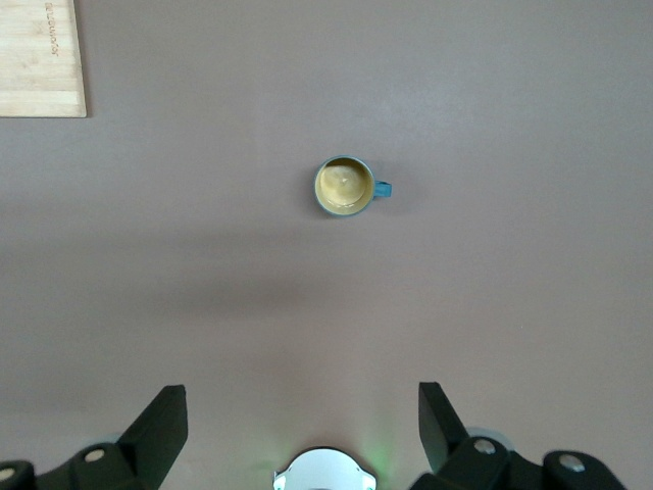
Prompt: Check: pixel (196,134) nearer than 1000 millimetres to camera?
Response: Yes.

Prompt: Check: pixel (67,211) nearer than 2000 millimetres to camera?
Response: Yes.

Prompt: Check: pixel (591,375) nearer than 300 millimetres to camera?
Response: No.

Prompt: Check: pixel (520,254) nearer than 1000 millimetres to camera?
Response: Yes.

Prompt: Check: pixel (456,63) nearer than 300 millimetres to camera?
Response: No.

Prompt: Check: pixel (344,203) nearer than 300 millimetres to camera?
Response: No.

